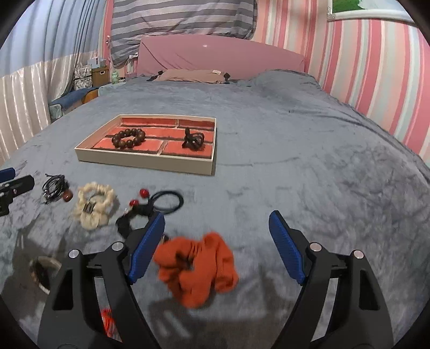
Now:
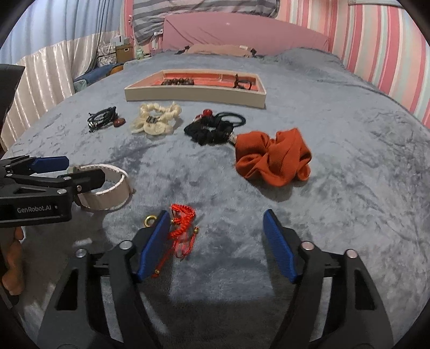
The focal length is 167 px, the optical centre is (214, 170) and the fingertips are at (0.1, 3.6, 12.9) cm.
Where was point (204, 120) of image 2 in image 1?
[135, 209]
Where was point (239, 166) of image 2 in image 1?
[160, 278]
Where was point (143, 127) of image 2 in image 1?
[80, 219]
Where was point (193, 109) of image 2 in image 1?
[133, 183]
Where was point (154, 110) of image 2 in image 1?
[92, 190]
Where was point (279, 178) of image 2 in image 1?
[192, 300]
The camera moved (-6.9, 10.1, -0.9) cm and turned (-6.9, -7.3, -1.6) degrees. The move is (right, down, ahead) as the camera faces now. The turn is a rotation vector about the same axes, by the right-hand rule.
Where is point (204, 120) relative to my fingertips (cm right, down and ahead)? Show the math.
In image 1: (135, 209)
Lens distortion: too large to triangulate
Depth by eye: about 23.2 cm
Right of the camera: about -1.5 cm
Down from the camera: about -7.3 cm
Offset = (right, down, depth) - fingertips = (-1.5, -7.3, 23.2) - (0.1, 3.6, 12.9) = (-1.6, -10.9, 10.3) cm
Between the fingers? no
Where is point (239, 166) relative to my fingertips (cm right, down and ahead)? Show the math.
In image 1: (160, 278)
Lens distortion: too large to triangulate
Depth by eye: about 17.6 cm
Right of the camera = (x - centre x) * depth / focal length = (239 - 214) * 17.6 / 167 = 2.6 cm
Down from the camera = (y - centre y) * depth / focal length = (166 - 170) * 17.6 / 167 = -0.4 cm
Offset = (right, down, depth) - fingertips = (2.6, -0.4, 17.6) - (0.1, 3.6, 12.9) = (2.5, -4.0, 4.7) cm
Between the fingers? no
